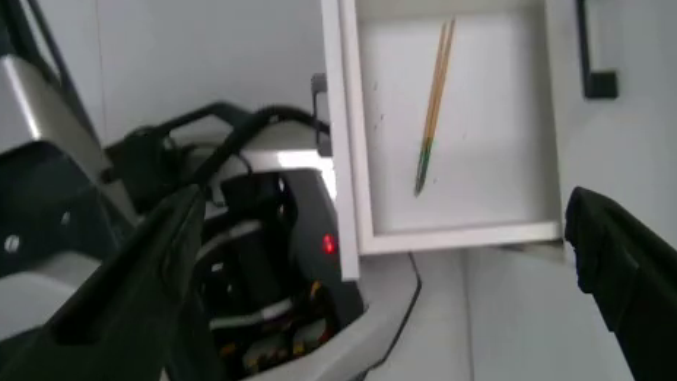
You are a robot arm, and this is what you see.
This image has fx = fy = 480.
The real-world distance between the point at (158, 186) and the point at (2, 13) is approximately 50.2cm.
The photo places the point at (464, 135) at a depth of 64.1cm.
Measured from the camera, the farther of the point at (2, 13) and the point at (596, 365) is the point at (596, 365).
The direct distance between the point at (527, 254) and the point at (596, 365) works out to 17.8cm.
From the lens, the point at (215, 222) is about 83.8cm away.
Seen from the camera, of the point at (527, 254) and the point at (158, 186) the further one is the point at (158, 186).
